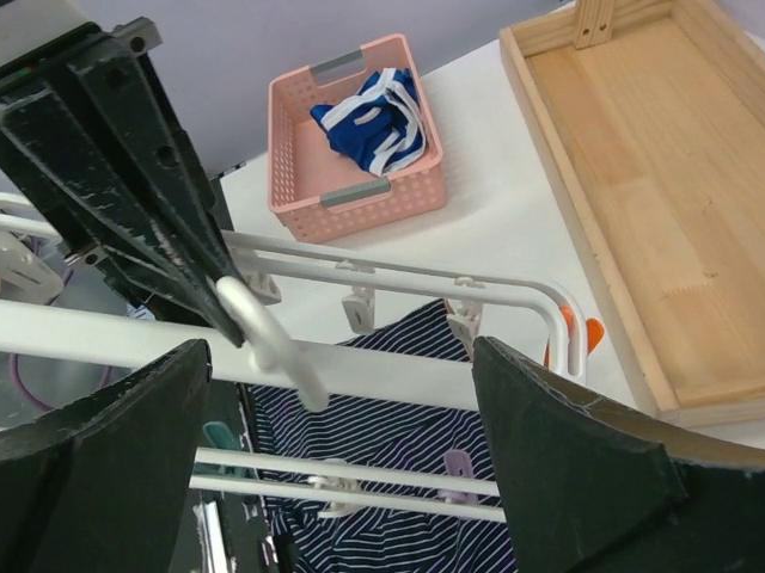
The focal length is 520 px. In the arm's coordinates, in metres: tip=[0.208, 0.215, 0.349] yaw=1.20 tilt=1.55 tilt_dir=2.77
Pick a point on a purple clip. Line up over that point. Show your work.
Purple clip: pixel (457, 458)
Spot straight below the gripper: (424, 491)
Gap right in the picture ≈ 0.006 m
Gap up in the picture ≈ 0.075 m
Picture right, in the arm's axes = (cos(yaw), sin(yaw)) = (cos(1.20), sin(1.20)) = (0.362, 0.932)
Picture up, in the arm's axes = (-sin(yaw), cos(yaw)) = (-0.932, 0.362)
Move = gap right × picture right + gap up × picture up = 0.006 × (0.362, 0.932) + 0.075 × (-0.932, 0.362) = (-0.068, 0.033) m
Target = tip + move = (0.208, 0.215) + (-0.068, 0.033) = (0.140, 0.248) m
Length of the move = √((-0.068)² + 0.033²) = 0.076 m
Lined up to begin with (within 0.02 m)? 0.076 ≥ 0.02, so no
